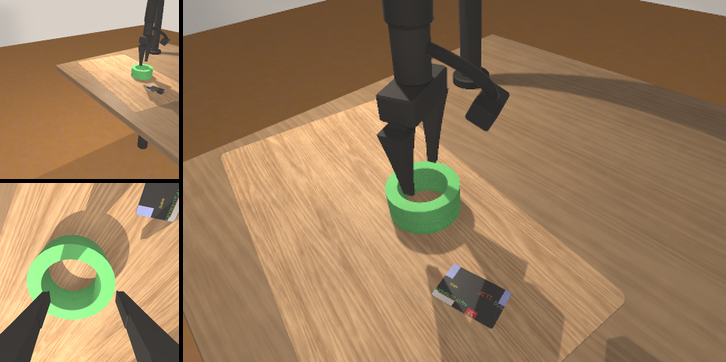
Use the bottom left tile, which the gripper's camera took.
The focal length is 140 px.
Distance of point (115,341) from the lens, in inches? Maybe 11.6 inches.
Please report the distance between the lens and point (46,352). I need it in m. Depth: 0.302 meters.
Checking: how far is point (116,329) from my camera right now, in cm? About 27.9 centimeters from the camera.
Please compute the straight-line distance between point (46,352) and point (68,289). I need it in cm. Best guess: 18.2 centimeters.
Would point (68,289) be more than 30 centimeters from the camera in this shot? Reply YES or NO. NO
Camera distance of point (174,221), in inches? Roughly 7.5 inches.
